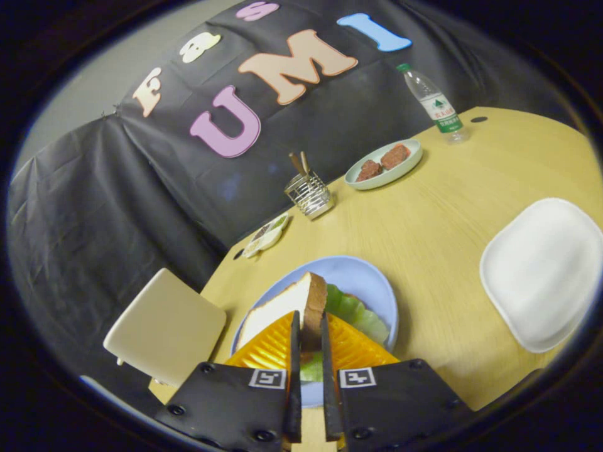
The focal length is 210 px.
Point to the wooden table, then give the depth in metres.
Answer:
[440, 232], 0.198 metres

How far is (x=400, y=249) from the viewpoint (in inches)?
8.81

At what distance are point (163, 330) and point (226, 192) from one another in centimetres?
80.8

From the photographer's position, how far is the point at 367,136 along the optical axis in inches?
26.76

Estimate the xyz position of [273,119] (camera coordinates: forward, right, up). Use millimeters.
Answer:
(715, -117, 487)

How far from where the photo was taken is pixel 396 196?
335 millimetres

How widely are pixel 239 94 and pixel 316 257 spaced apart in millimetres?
824

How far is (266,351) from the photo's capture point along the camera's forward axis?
88mm

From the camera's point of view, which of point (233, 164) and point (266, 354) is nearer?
point (266, 354)

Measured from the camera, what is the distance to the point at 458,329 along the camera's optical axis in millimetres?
99

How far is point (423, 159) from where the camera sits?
0.387 meters

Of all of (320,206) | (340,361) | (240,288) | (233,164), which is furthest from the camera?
(233,164)

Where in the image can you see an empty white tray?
[543, 270]

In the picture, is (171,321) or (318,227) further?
(318,227)

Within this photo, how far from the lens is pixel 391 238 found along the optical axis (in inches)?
9.95

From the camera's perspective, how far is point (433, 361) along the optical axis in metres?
0.091

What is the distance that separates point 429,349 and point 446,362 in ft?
0.070

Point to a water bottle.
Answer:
(434, 103)

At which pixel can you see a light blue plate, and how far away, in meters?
[367, 279], 0.199 meters

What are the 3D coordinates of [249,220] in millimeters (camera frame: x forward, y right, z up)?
(991, -255, 31)

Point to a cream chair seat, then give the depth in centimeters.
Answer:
(166, 326), 23.5 centimeters

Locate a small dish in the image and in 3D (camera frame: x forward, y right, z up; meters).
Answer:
[266, 235], at (0.602, -0.103, -0.030)

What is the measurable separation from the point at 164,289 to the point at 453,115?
2.189ft
